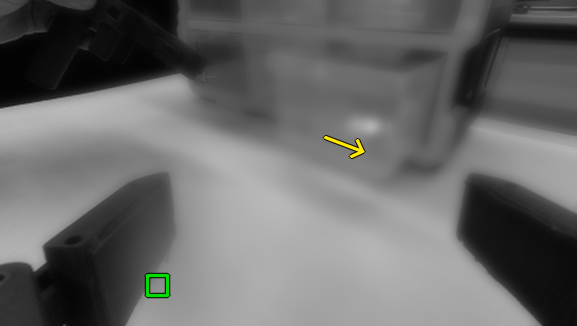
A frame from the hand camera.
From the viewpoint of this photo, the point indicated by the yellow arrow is 234mm away.
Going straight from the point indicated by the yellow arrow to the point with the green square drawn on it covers 170mm.
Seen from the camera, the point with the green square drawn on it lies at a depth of 173mm.
